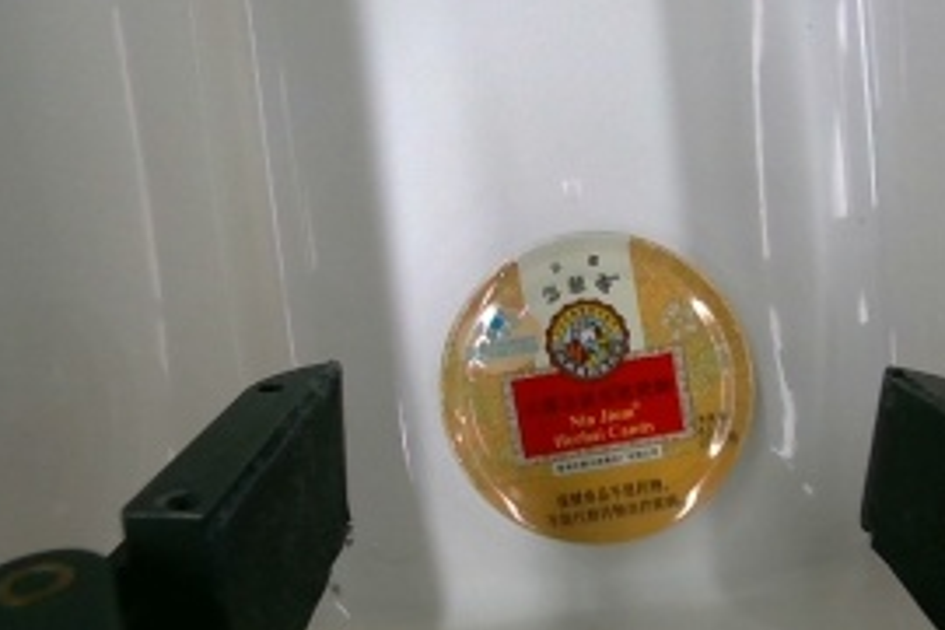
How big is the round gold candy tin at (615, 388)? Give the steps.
Real size: about 7.1 cm
Edge pixels: (442, 388), (750, 388)
Apparent size = 750 - 442 = 308 px
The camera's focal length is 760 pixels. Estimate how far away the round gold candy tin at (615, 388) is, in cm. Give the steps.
Distance from the camera = focal length * real size / apparent size = 760 * 7.1 / 308 = 17.5 cm
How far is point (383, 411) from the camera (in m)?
0.200
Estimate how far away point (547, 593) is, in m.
0.204
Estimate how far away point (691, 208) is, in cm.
19.3
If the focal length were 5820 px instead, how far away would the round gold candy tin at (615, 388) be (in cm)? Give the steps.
Distance from the camera = focal length * real size / apparent size = 5820 * 7.1 / 308 = 134.2 cm
